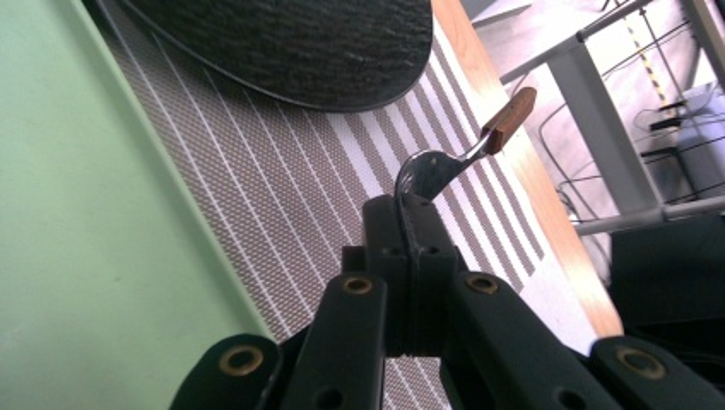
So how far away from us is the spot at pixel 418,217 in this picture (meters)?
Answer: Depth: 0.107 m.
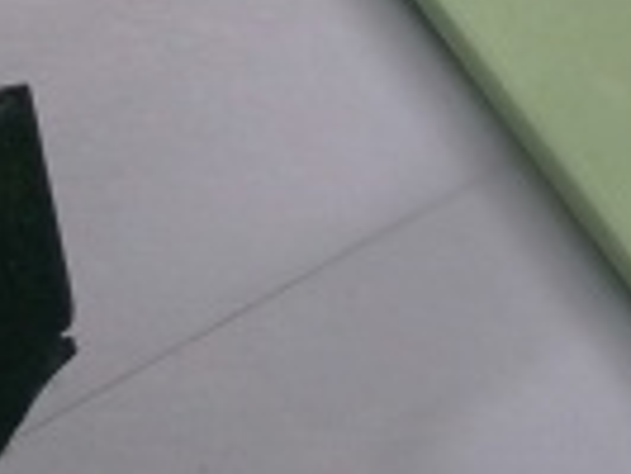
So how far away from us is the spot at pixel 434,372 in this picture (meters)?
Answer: Depth: 0.188 m.
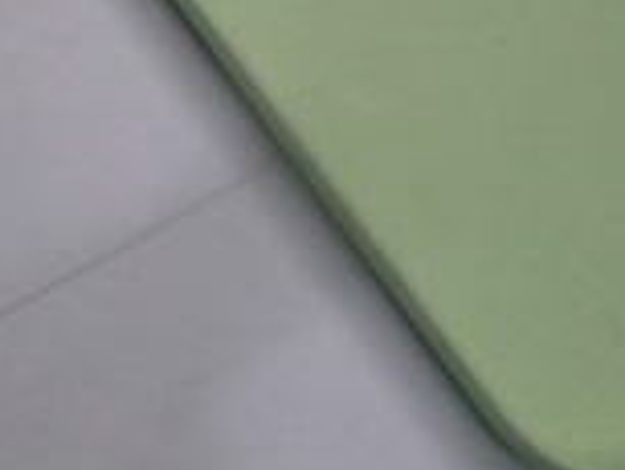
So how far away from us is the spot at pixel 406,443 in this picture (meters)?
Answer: Depth: 0.193 m.
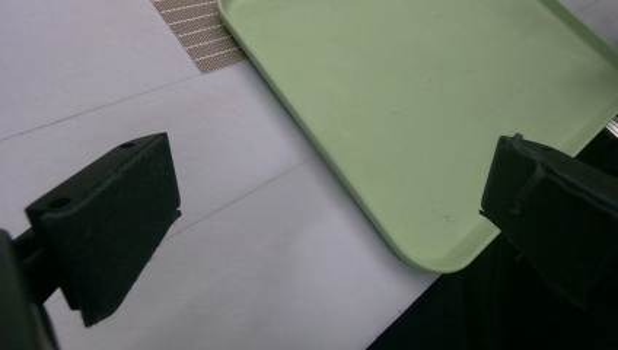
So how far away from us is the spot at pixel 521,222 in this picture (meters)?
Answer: Depth: 0.076 m.
